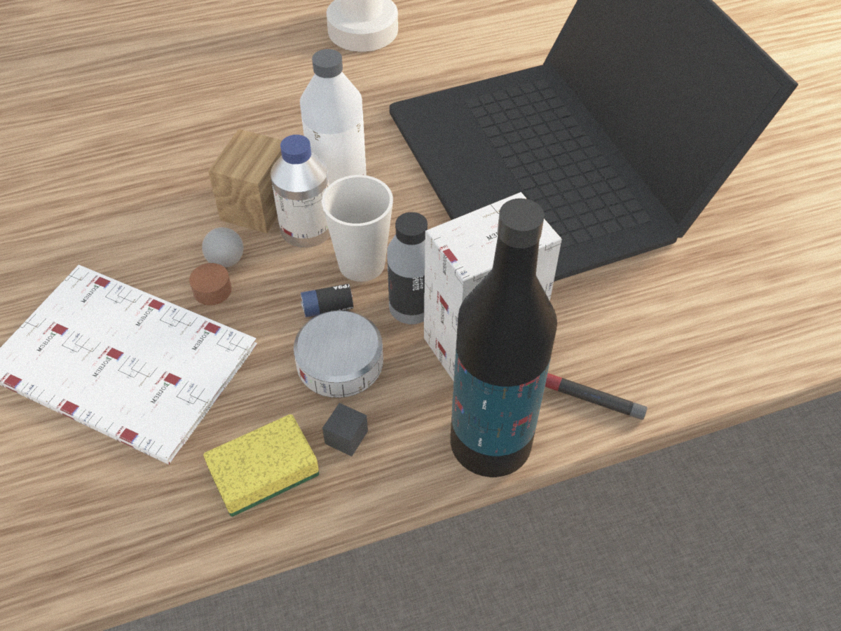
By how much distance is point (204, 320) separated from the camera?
907 millimetres

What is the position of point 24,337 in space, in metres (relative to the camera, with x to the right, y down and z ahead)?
(-0.393, 0.022, 0.893)

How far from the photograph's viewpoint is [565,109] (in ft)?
3.619

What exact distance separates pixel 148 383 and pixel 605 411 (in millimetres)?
437

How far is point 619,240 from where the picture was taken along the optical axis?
3.193 feet

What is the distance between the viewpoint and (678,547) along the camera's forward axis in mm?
1573

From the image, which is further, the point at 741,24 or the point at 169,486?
the point at 741,24

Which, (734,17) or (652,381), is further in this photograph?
(734,17)

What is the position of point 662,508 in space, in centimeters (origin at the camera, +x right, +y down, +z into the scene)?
(43.6, 34.7, 161.8)

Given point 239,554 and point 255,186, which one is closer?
point 239,554

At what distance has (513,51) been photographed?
3.916 feet

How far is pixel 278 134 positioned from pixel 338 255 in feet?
0.798

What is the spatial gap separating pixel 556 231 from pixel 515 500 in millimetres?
775

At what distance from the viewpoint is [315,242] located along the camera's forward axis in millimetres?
977

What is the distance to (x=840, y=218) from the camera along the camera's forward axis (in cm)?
101.1

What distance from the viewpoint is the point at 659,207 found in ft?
3.271

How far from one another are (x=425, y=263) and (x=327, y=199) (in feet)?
0.479
